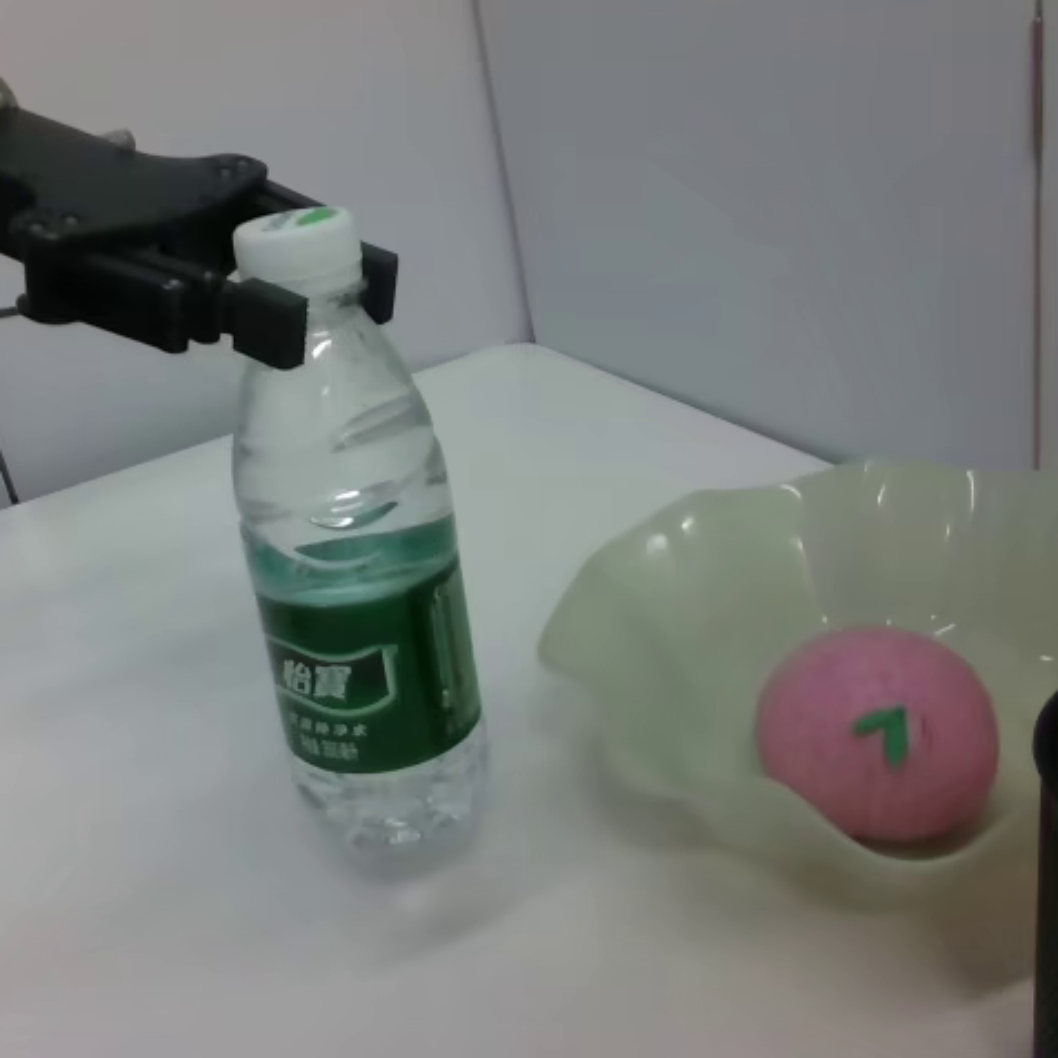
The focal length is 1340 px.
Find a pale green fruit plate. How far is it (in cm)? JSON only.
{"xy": [670, 630], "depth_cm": 48.8}
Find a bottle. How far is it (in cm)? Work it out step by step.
Pixel: (341, 467)
Opposite edges: (245, 548), (453, 512)
Size in pixels = √((453 - 245)² + (548 - 512)²) = 211 px
True size ≈ 6.1 cm
Depth = focal length × true size / size in pixels = 1340 × 6.1 / 211 = 38.7 cm
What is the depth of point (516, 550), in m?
0.634
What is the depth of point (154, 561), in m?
0.701
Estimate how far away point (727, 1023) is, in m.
0.361
